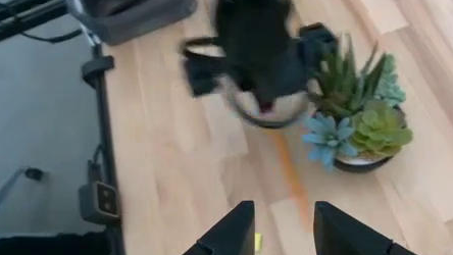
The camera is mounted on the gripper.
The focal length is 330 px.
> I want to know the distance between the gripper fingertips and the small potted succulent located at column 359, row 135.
Looks like 258mm.
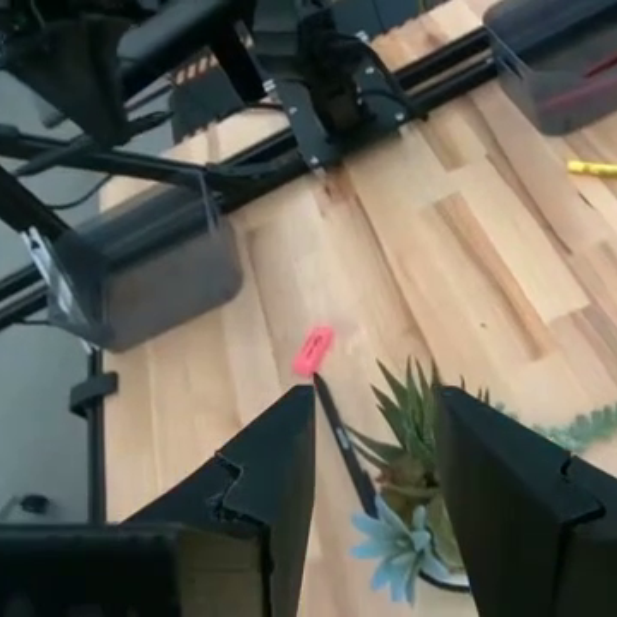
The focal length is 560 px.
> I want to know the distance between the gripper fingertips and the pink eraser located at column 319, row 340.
Looks like 419mm.
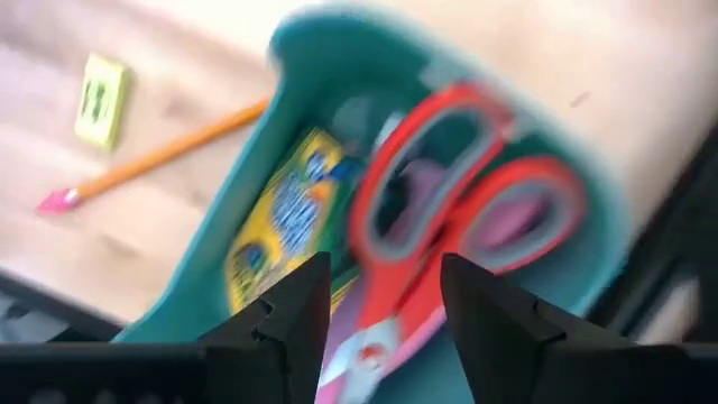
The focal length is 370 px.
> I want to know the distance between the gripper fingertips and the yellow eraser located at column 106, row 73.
Looks like 204mm.
